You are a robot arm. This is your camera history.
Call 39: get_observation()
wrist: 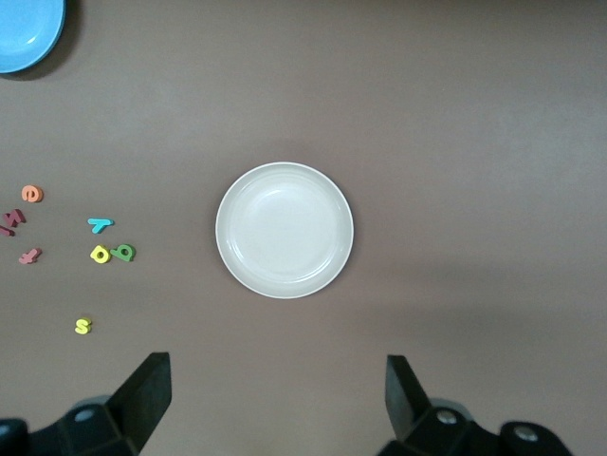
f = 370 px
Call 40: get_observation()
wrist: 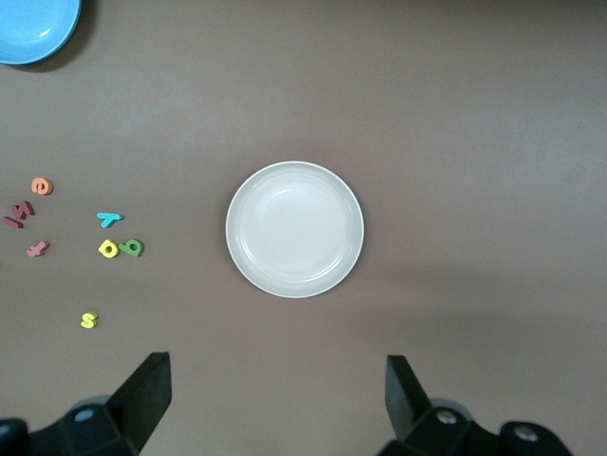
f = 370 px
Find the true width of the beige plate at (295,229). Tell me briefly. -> The beige plate at (295,229): about 200 mm.
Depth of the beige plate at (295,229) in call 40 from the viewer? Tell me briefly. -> Approximately 546 mm.
